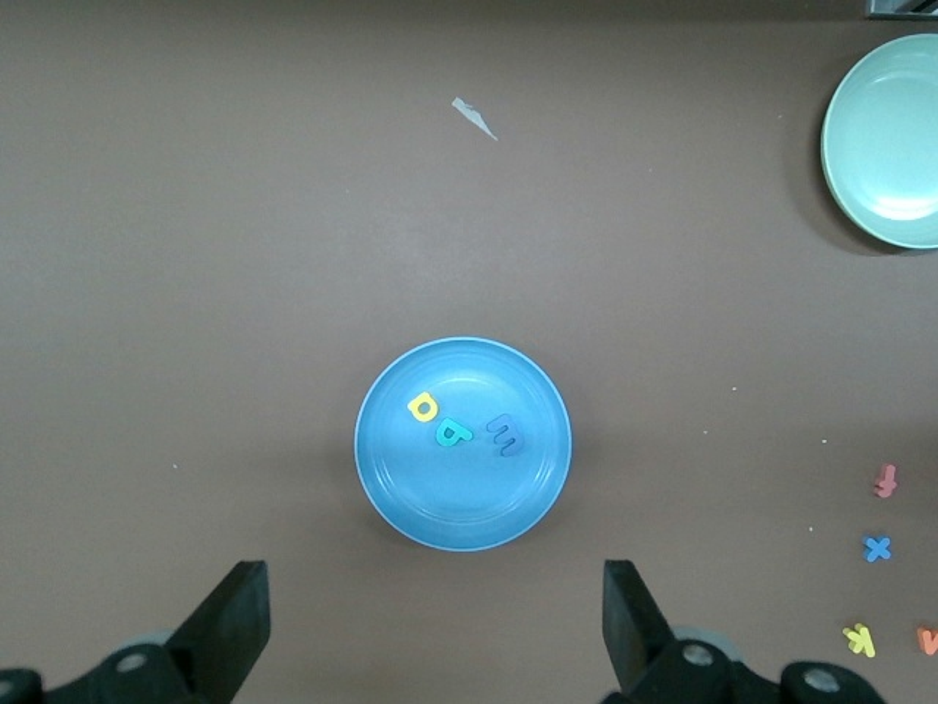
- Looking down the gripper's axis, how far ahead of the tips is the blue plate near <463, 440> in centimetres? Round it.
- 37 cm.
- Does the direction the gripper faces take it within 3 cm of the blue plate near <463, 440>?
- Nope.
